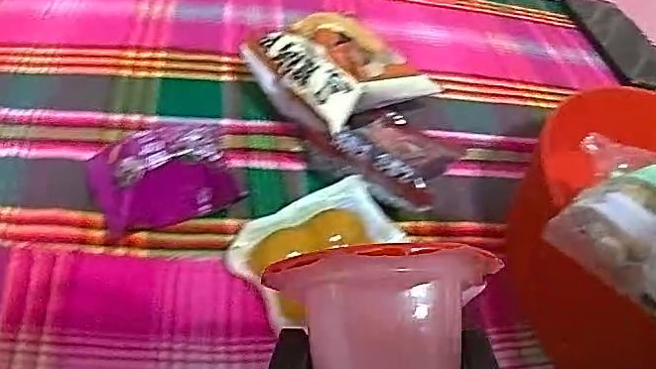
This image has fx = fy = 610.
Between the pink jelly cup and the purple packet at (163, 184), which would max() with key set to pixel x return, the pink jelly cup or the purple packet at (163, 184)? the pink jelly cup
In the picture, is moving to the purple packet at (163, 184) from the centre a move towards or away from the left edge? towards
